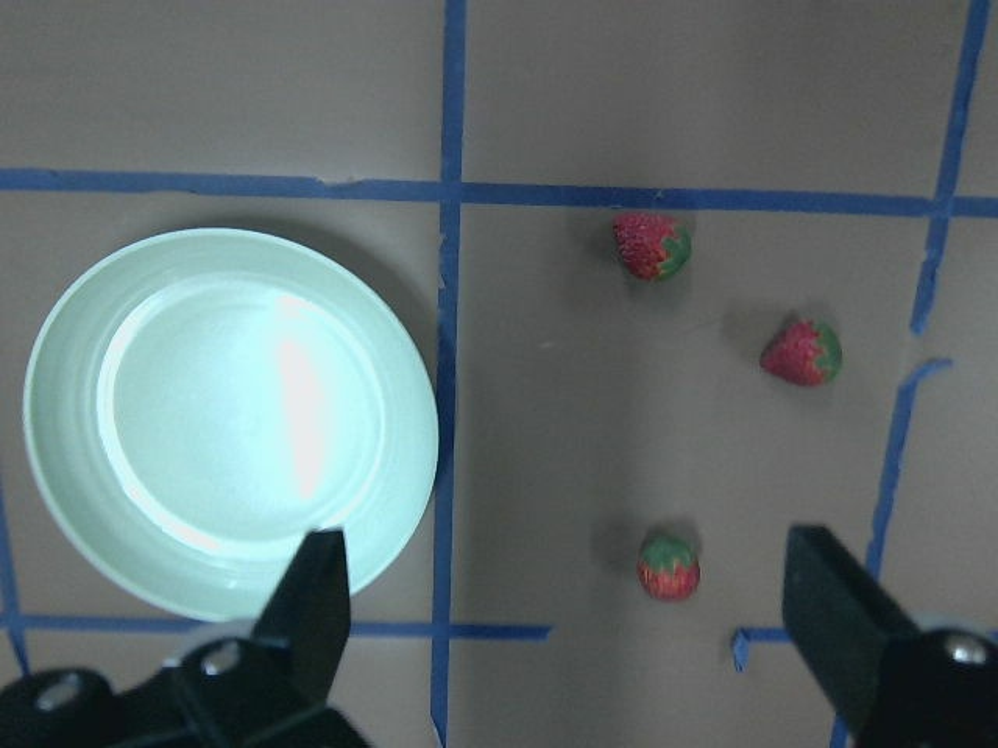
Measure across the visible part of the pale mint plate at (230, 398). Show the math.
Physical span ≈ 19.7 cm
Opposite edges: (31, 466), (426, 374)
Span in pixels = √((426 − 31)² + (466 − 374)²) = 406 px
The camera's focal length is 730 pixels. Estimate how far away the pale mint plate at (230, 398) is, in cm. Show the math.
Depth = focal length × physical span ÷ span in pixels = 730 × 19.7 ÷ 406 = 35.4 cm
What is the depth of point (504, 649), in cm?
41.5
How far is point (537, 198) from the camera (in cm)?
34.8
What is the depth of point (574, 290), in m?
0.36
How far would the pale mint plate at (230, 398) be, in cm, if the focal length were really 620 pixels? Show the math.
Depth = focal length × physical span ÷ span in pixels = 620 × 19.7 ÷ 406 = 30.1 cm
